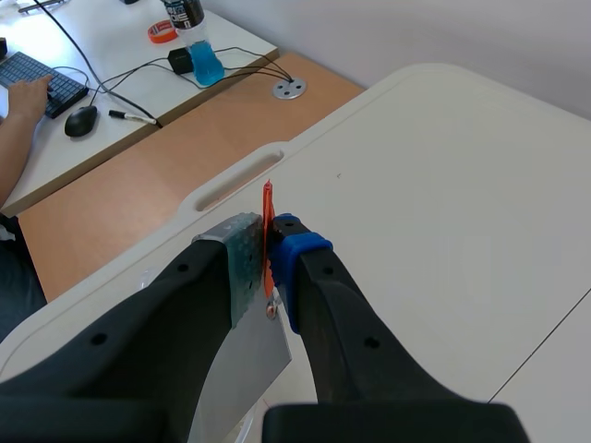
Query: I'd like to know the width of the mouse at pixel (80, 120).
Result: 6.3 cm
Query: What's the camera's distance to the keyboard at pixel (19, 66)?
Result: 102.5 cm
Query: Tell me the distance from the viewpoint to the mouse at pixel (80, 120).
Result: 80.3 cm
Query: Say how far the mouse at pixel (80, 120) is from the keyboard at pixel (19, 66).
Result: 44.2 cm
